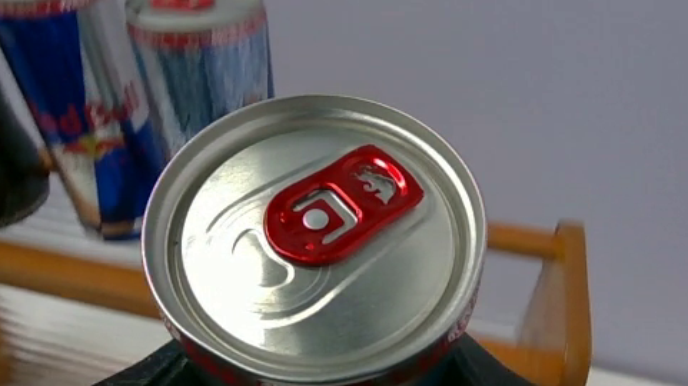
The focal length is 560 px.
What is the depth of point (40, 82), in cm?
23.4
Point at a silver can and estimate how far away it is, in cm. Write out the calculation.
Location: (198, 26)
Edges: (143, 74), (267, 34)
Apparent span = √((267 - 143)² + (74 - 34)²) = 130 px
Actual span ≈ 4.8 cm
Distance from the camera = focal length × actual span / apparent span = 560 × 4.8 / 130 = 20.7 cm
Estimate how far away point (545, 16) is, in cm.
38.9
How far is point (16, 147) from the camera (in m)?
0.306
